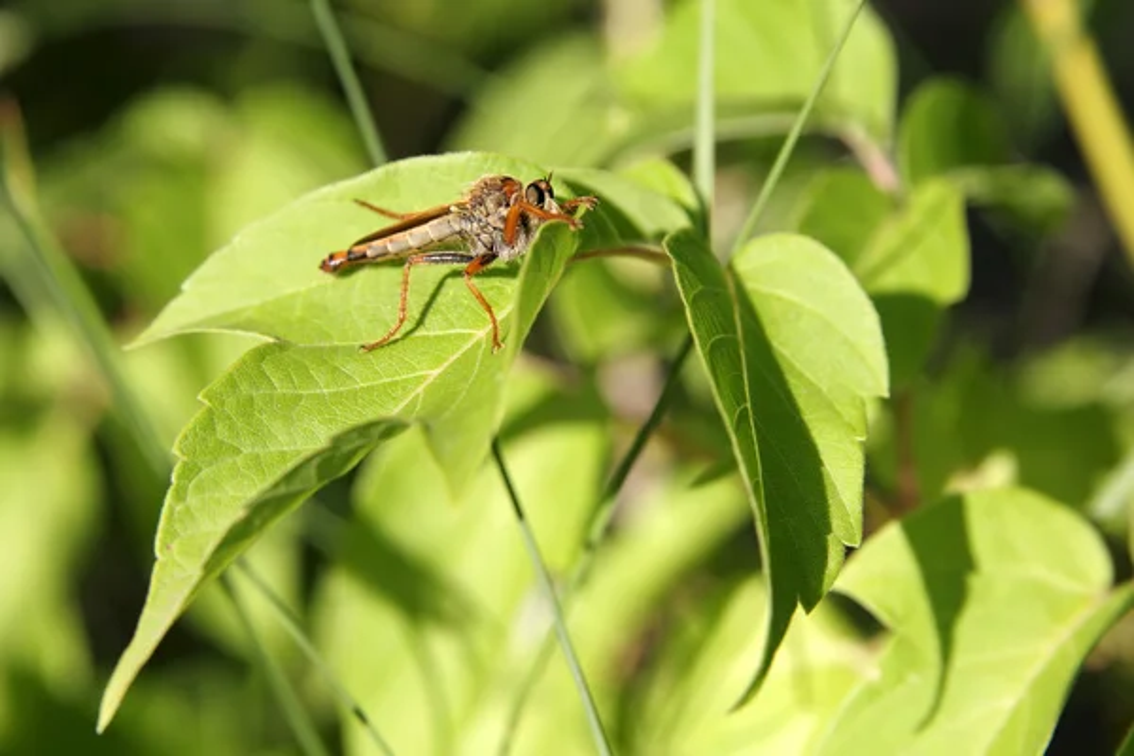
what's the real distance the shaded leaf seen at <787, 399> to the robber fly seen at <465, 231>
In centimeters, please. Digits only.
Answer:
3.3
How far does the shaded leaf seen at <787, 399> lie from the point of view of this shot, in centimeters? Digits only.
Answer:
17.0
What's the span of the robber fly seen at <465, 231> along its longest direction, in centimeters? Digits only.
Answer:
2.5
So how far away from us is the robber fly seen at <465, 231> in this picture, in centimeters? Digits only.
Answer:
17.8
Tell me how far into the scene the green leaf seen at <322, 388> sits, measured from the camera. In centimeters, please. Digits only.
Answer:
16.7
